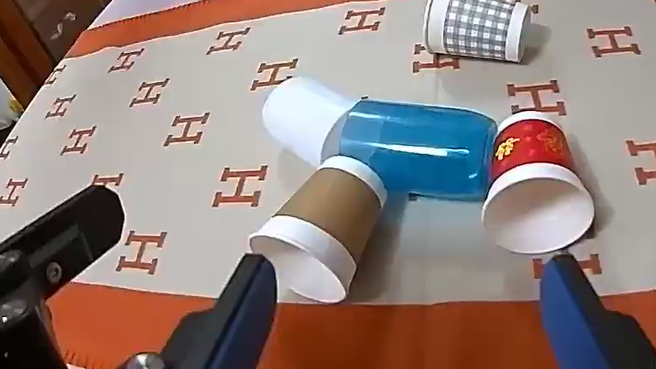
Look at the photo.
**Question:** I'm curious how wide the red paper cup seen at (535, 207) is. Measure in mm.
**Answer:** ~61 mm

**Question:** How far does the brown paper cup seen at (313, 242) lie from the point of view of this shot in mm?
**Answer:** ~307 mm

**Question:** length the red paper cup seen at (535, 207) please
Measure in mm.
**Answer:** ~90 mm

